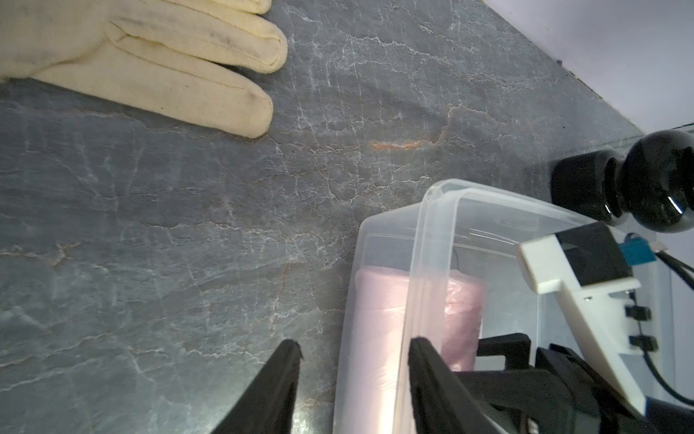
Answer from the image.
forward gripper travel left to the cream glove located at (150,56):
89 millimetres
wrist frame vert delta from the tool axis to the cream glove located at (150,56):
up: 100 millimetres
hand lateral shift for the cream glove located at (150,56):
left: 105 millimetres
